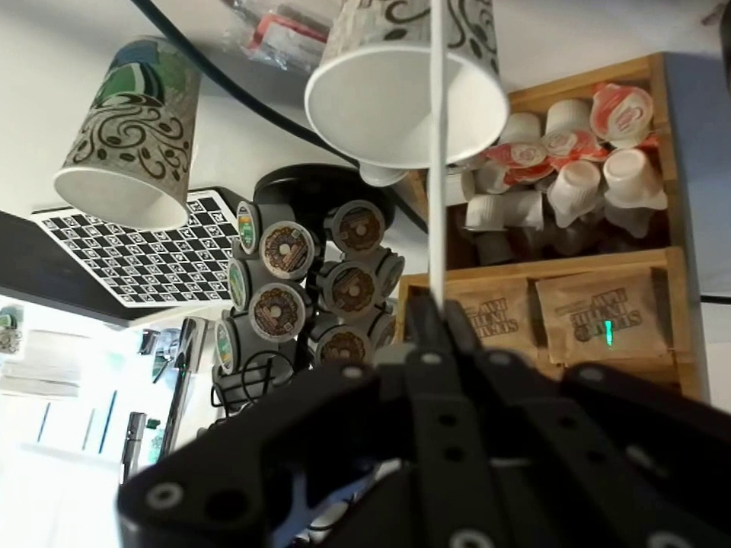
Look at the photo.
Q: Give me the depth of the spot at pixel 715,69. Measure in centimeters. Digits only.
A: 36.5
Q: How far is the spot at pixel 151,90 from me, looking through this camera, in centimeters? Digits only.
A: 36.2
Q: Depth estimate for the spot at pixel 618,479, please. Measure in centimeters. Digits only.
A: 8.5
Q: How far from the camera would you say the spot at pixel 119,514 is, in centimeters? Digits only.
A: 7.8
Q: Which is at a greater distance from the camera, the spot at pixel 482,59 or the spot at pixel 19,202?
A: spot at pixel 19,202
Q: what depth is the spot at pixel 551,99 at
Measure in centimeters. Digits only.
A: 39.1
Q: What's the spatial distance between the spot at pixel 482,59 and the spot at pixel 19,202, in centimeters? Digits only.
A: 68.1
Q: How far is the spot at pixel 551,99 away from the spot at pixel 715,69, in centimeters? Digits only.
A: 9.6
